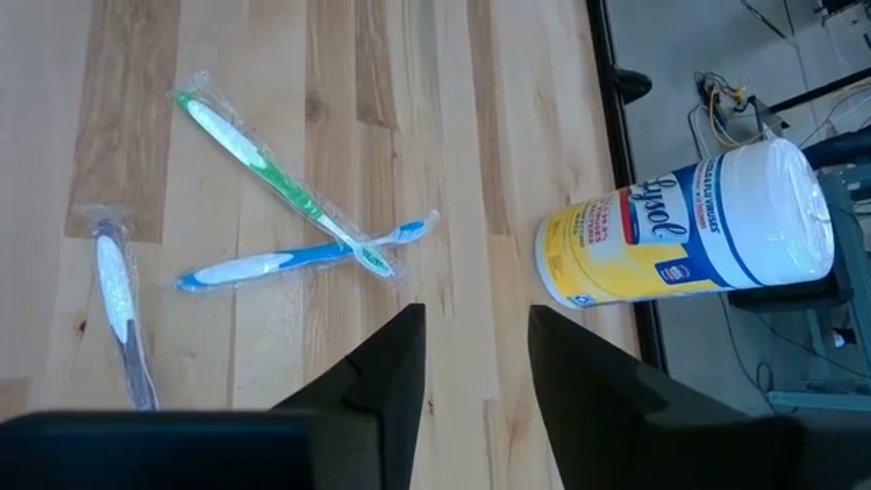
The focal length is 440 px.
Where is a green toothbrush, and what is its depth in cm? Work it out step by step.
Pixel: (215, 124)
Endpoints: (176, 91), (390, 277)
Apparent size = √((390 - 176)² + (277 - 91)²) = 284 px
Physical size ≈ 19.4 cm
Distance = focal length × physical size / apparent size = 440 × 19.4 / 284 = 30.1 cm
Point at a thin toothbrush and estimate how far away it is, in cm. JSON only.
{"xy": [249, 267], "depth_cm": 29.0}
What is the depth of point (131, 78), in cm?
27.6
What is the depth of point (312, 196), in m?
0.33
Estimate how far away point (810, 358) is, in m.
2.82
